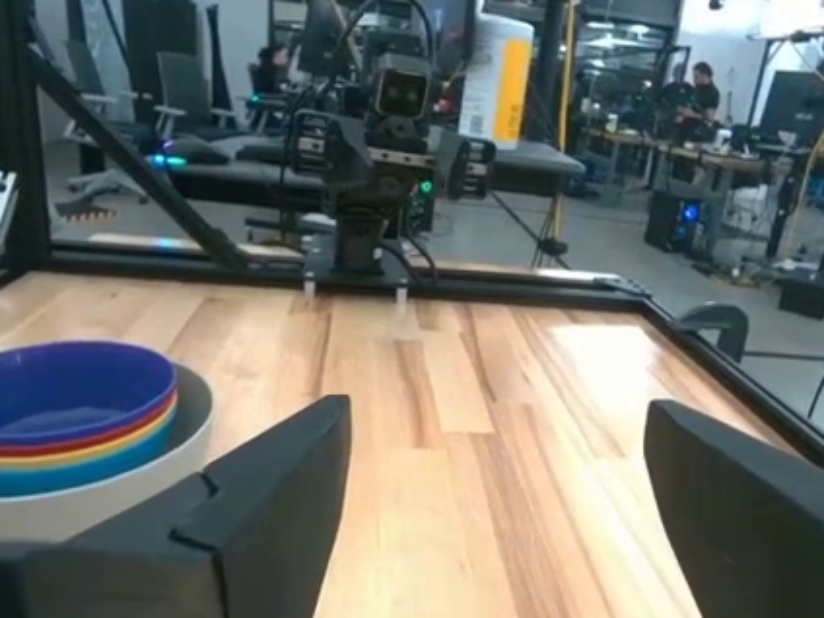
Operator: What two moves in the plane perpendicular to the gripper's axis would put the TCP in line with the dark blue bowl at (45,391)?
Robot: Go 0.251 m left and 0.118 m down.
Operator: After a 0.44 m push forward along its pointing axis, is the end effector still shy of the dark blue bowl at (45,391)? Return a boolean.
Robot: false
